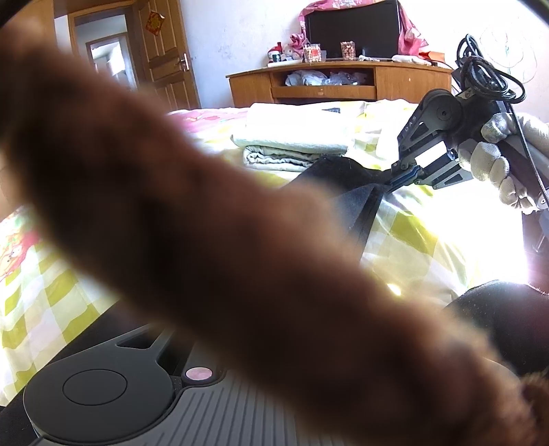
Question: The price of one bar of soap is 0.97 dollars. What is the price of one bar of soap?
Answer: 0.97 dollars.

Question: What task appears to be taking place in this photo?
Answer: A gripper appears to be handling a dark piece of fabric over a bed, possibly to fold it.

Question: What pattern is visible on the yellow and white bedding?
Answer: A checked pattern.

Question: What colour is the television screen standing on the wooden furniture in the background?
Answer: The television screen is black.

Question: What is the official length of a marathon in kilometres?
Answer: 42.195 kilometres.

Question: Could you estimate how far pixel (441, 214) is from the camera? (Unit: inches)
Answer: Estimated at 10.5 in.

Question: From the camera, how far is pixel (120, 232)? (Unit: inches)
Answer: Depth: 2.5 in.

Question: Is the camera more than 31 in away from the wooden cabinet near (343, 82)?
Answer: Yes.

